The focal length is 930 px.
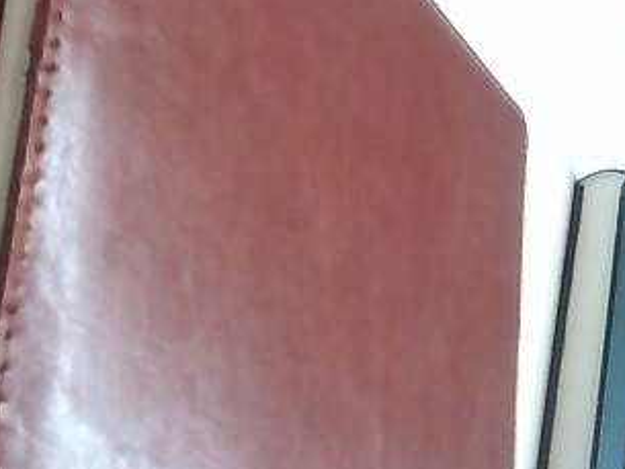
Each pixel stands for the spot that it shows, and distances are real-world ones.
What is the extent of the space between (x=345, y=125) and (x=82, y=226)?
87mm

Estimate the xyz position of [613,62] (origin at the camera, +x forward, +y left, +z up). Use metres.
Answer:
(0.566, -0.174, 0.099)

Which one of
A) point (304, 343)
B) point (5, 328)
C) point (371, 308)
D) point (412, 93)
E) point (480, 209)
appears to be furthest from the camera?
point (480, 209)

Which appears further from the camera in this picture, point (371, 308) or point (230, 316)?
point (371, 308)

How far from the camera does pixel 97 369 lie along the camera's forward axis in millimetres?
133

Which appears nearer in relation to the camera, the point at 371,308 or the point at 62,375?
the point at 62,375

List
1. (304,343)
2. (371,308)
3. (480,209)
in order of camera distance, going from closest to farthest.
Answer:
(304,343) → (371,308) → (480,209)

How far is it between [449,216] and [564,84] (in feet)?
0.77

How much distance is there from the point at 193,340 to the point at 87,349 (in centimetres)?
2.6

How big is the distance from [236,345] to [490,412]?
0.448ft

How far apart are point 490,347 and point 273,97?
0.13 m

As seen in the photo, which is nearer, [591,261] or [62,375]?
[62,375]

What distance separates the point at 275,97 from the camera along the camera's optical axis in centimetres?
18.2

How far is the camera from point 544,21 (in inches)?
17.50

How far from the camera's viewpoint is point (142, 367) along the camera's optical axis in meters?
0.14

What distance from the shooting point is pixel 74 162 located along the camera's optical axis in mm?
133

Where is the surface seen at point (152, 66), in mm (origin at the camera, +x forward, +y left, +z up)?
(150, 26, 27)

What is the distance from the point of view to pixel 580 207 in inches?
18.39

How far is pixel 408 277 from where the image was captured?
0.766ft

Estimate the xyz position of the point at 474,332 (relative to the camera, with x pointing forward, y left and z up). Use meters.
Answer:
(0.271, -0.046, -0.028)

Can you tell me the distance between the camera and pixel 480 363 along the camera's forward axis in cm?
27.3

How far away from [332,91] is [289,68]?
0.02m

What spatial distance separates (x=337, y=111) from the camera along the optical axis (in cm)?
20.5
